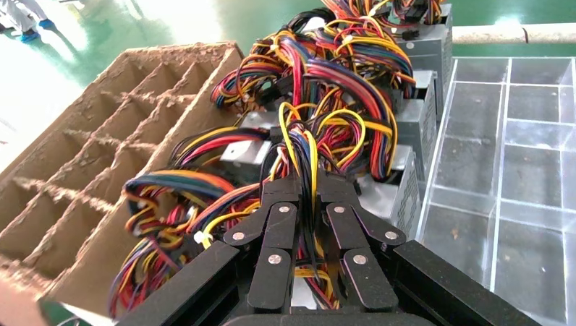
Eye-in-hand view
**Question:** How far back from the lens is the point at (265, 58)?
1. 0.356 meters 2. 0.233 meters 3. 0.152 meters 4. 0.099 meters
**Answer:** 1

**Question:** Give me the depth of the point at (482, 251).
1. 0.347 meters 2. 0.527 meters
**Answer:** 1

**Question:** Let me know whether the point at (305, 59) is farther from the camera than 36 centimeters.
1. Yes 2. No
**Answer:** 2

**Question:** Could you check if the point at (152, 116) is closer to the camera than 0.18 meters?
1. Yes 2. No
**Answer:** 2

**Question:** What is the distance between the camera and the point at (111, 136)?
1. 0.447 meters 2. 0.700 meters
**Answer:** 1

